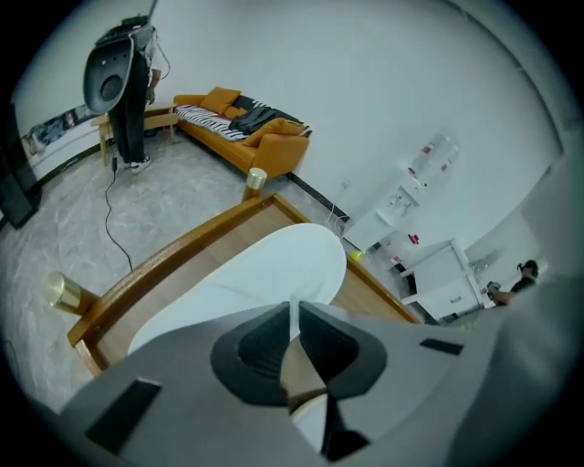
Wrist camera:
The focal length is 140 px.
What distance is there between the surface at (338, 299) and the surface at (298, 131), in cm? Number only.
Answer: 136.6
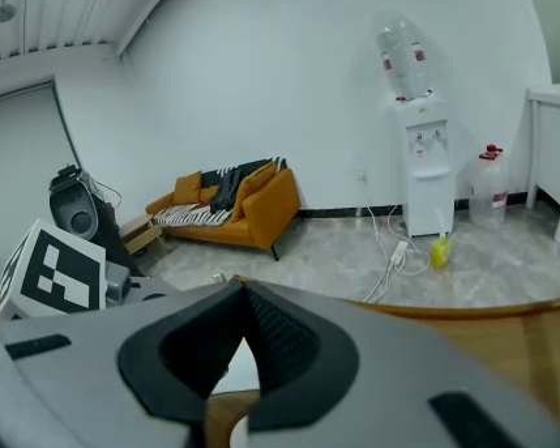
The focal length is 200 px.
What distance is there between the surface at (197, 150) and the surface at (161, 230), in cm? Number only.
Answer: 98.1
